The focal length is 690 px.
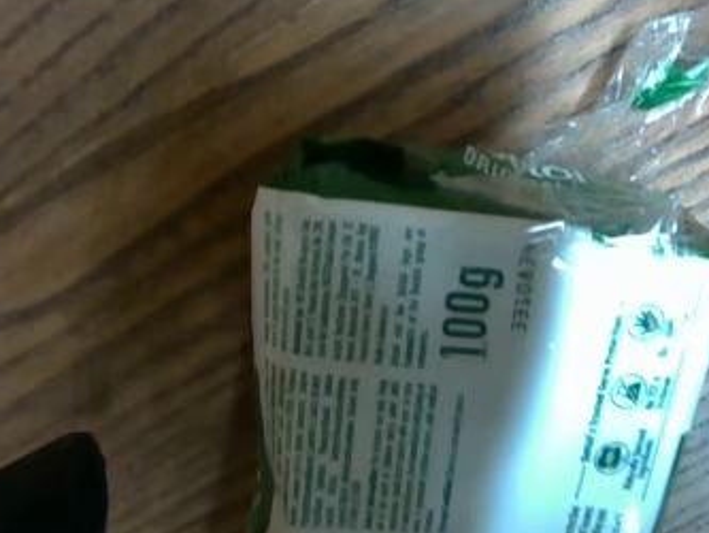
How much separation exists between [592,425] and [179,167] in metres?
0.07

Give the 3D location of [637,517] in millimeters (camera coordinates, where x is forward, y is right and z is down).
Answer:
(83, 35, 31)

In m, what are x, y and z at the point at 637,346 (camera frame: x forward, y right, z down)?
(0.075, 0.032, 0.009)

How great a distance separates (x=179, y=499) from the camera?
0.12 m

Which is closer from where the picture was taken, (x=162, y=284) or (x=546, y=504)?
(x=546, y=504)

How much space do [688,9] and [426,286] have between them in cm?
5.5

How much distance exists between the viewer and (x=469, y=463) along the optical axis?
0.08m

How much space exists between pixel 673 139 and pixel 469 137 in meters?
0.03

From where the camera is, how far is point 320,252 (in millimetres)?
74

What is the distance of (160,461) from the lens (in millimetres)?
118

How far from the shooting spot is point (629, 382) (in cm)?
7.7

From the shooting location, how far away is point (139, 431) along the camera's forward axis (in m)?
0.12

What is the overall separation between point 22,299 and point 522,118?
0.08 m

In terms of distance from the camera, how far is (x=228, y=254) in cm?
10.5

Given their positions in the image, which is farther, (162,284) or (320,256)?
(162,284)

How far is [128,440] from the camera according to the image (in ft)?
0.38

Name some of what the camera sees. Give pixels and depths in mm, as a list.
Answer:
- green-and-white packet (486, 397): 77 mm
